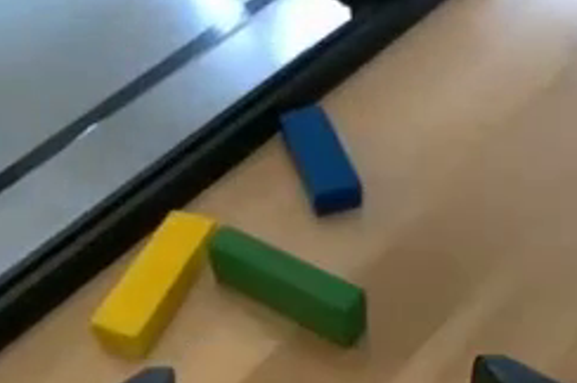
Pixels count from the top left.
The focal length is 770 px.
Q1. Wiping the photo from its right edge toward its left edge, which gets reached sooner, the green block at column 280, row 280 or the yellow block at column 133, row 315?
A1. The green block

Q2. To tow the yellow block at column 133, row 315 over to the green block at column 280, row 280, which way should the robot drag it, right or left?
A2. Right

